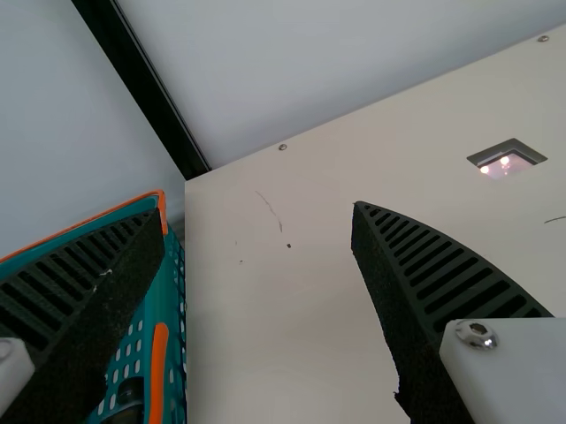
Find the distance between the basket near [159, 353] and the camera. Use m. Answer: 0.264 meters
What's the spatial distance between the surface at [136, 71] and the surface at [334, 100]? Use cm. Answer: 30.9 centimeters
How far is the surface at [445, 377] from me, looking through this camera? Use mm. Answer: 67 millimeters
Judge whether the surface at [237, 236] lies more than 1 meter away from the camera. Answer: No
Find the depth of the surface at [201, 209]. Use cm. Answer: 48.5 centimeters
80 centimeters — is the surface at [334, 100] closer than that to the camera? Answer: Yes
